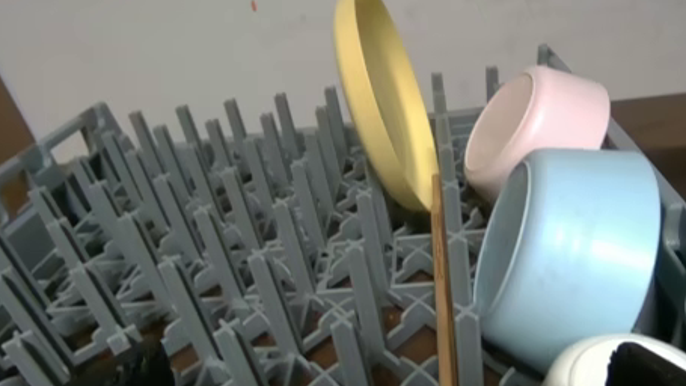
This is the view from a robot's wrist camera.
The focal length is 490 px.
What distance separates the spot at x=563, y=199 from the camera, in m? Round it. Its depth is about 0.20 metres.
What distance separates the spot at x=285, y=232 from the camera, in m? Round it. Its depth is about 0.33 metres.
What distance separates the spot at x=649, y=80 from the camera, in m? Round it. Its depth is about 0.54 metres.
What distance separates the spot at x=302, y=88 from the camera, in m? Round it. Its depth is about 0.60 metres.
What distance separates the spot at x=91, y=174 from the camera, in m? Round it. Its depth is about 0.51 metres.
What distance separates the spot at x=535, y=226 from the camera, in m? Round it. Its depth is about 0.20 metres.
